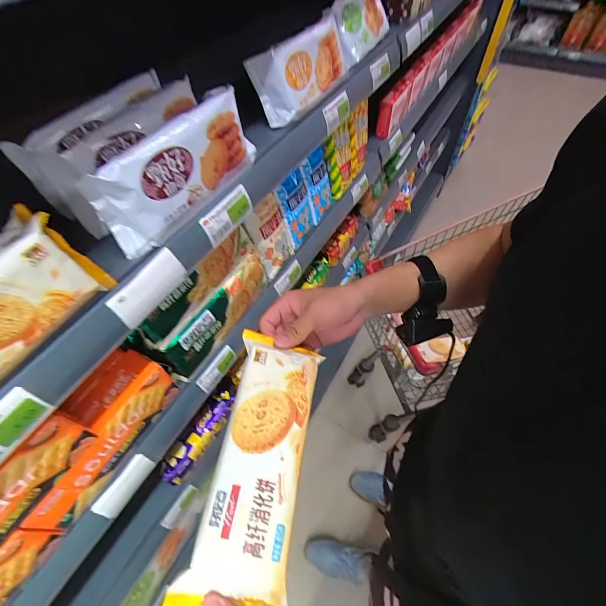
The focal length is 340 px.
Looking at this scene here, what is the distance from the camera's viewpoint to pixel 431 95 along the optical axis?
3.402 ft

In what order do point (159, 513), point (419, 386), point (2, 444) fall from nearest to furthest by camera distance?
point (2, 444)
point (159, 513)
point (419, 386)

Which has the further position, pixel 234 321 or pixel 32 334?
pixel 234 321

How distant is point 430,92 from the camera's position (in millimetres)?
1018

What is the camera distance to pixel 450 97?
1.377 metres

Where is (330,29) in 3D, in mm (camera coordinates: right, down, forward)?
(39, -390, 486)

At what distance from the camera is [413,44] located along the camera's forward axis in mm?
717

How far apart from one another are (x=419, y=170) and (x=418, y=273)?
1.189 metres

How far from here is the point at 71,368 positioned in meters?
0.318

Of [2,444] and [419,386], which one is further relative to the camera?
[419,386]

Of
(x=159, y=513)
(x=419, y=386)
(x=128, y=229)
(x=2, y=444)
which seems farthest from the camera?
(x=419, y=386)

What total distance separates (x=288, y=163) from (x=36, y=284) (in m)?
0.341

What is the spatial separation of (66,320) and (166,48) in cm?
39.2

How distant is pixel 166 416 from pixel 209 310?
0.173 m

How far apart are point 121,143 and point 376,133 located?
667mm

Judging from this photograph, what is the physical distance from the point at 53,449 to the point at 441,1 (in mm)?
1150

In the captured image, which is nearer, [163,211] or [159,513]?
[163,211]

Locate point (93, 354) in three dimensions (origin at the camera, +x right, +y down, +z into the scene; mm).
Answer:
(-204, 50, 332)

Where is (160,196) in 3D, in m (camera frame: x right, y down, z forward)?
(-0.144, -0.108, 0.343)

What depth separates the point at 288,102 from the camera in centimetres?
47.5

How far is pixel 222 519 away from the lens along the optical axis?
25.7cm

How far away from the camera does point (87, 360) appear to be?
329mm

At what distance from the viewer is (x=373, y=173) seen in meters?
0.868
